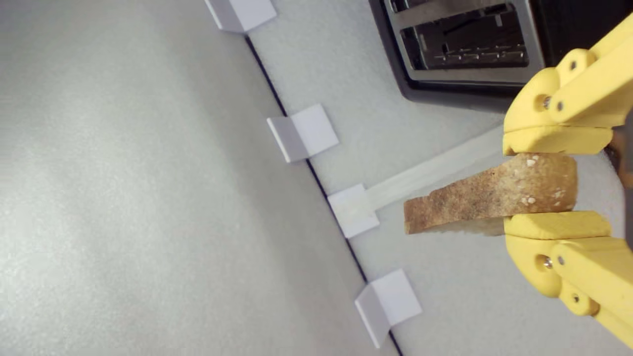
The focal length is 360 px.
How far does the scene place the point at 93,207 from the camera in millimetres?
374

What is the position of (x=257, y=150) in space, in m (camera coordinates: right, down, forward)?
(-0.065, -0.047, 0.487)

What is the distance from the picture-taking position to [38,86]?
0.38 m

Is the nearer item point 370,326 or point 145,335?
point 145,335

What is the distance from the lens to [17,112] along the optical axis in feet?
1.20

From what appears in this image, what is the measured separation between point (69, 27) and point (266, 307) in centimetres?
37.9

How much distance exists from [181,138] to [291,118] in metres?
0.17

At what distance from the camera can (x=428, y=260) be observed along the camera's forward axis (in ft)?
1.87

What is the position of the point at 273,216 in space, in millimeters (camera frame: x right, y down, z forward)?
(-42, 40, 473)

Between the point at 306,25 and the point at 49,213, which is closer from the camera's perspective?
the point at 49,213

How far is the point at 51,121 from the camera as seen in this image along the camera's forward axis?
376 millimetres

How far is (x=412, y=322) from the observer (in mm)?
569

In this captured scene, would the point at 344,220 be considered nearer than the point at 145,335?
No

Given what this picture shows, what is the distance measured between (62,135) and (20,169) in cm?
5.1

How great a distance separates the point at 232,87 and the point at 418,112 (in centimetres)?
26.9

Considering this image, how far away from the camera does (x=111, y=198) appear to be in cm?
38.3

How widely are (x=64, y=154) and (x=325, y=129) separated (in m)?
0.33

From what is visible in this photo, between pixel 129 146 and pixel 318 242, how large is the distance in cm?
26.5

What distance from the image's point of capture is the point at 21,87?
37.1 cm

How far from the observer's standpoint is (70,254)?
1.159 ft

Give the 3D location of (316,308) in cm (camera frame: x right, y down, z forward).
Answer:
(1.3, 15.6, 47.3)
